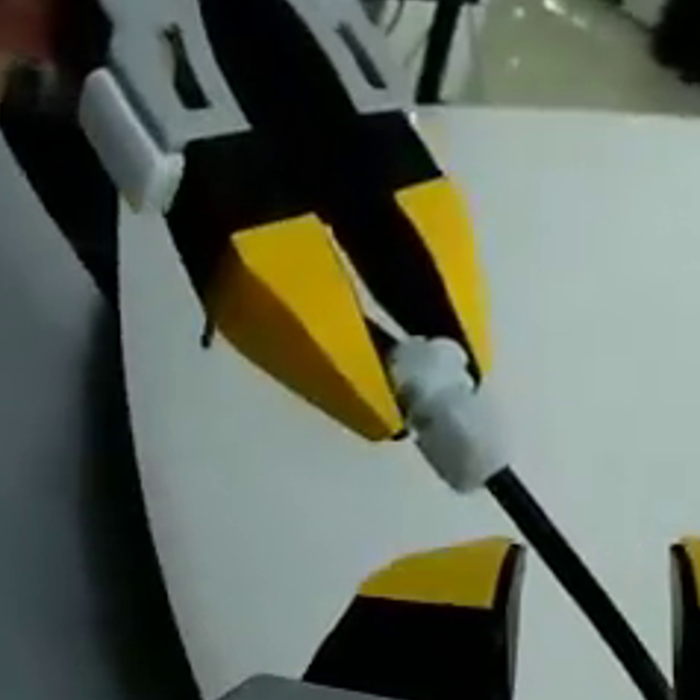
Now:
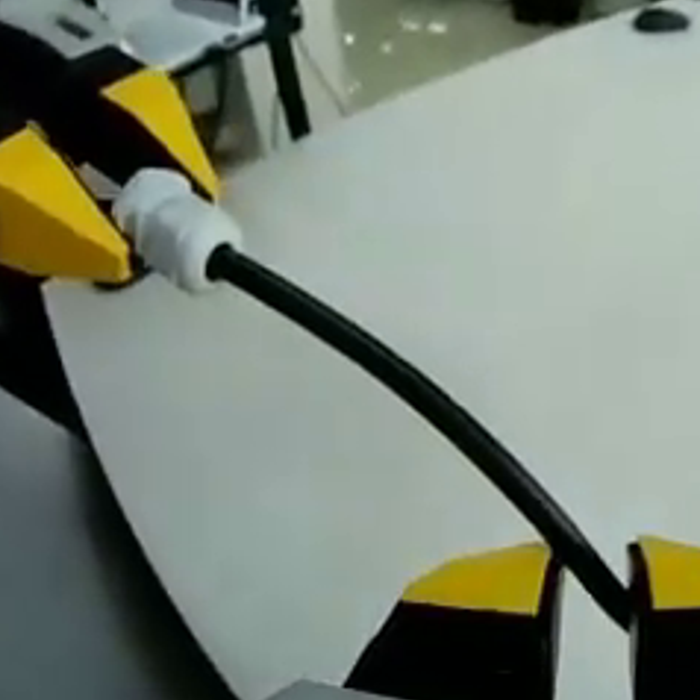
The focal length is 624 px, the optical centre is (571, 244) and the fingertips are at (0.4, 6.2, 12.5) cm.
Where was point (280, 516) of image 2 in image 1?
[292, 502]
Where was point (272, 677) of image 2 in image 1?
[235, 669]
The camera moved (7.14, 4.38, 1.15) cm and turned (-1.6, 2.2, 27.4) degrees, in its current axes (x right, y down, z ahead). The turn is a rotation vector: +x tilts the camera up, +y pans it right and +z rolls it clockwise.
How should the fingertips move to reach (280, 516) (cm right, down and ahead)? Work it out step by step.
Match in image 1: (292, 502)
Lens distortion: too large to triangulate
Estimated depth ≈ 28.8 cm
Right of the camera ≈ -15.7 cm
Down from the camera ≈ 14.7 cm
Offset = (right, down, depth) − fingertips = (-15.7, 14.7, 28.8) − (0.4, 6.2, 12.5) = (-16.1, 8.5, 16.3) cm
If I closed now, would that point be between the fingertips? no
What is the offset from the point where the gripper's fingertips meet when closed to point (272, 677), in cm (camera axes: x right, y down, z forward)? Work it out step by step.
Match in image 1: (235, 669)
Lens distortion: too large to triangulate
Estimated depth ≈ 21.1 cm
Right of the camera ≈ -13.8 cm
Down from the camera ≈ 20.0 cm
Offset = (right, down, depth) − fingertips = (-13.8, 20.0, 21.1) − (0.4, 6.2, 12.5) = (-14.2, 13.8, 8.6) cm
If I closed now, would that point be between the fingertips? no
